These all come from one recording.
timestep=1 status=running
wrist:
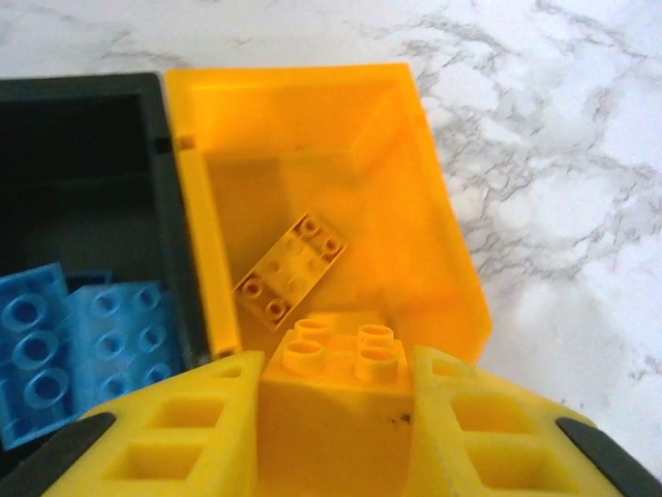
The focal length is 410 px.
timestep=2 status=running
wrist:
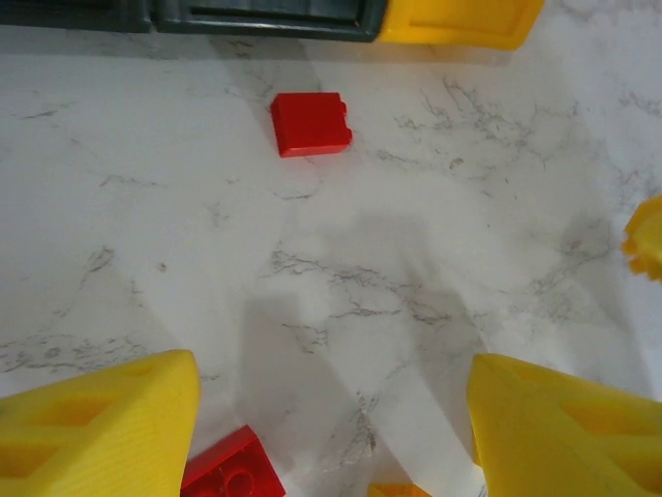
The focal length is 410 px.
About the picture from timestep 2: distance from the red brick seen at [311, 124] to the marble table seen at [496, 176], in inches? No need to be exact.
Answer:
Somewhere around 6 in.
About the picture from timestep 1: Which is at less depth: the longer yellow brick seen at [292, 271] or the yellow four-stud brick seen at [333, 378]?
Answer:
The yellow four-stud brick is nearer the lens.
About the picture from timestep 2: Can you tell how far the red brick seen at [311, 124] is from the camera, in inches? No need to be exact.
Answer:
Estimated at 9 in.
